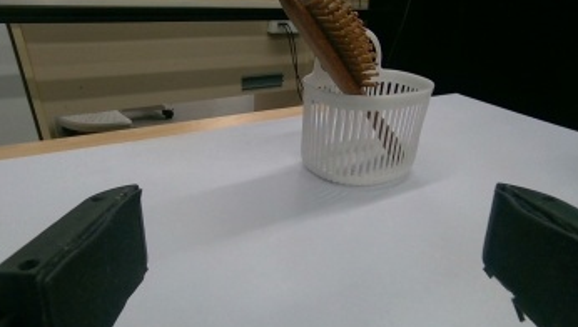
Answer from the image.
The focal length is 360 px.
Which is more close to camera, the wooden paddle hairbrush at (x=328, y=29) or the small white slatted basket at (x=366, y=130)? Answer in JSON.
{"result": "wooden paddle hairbrush"}
Which is more close to camera, the spot at pixel (x=226, y=277) or the spot at pixel (x=177, y=70)? Answer in JSON.
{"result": "spot at pixel (x=226, y=277)"}
Which is more close to camera, the spot at pixel (x=202, y=272) or the spot at pixel (x=450, y=199)? Answer in JSON.
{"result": "spot at pixel (x=202, y=272)"}
Which is more close to camera, the spot at pixel (x=229, y=314) or the spot at pixel (x=169, y=154)? Answer in JSON.
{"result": "spot at pixel (x=229, y=314)"}
the camera and the spot at pixel (x=47, y=72) less than 200 cm apart? Answer in JSON.
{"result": true}
how far is it the small white slatted basket at (x=366, y=130) to the wooden paddle hairbrush at (x=328, y=29)
Give it in centimeters. Answer in JSON.
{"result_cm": 9.7}
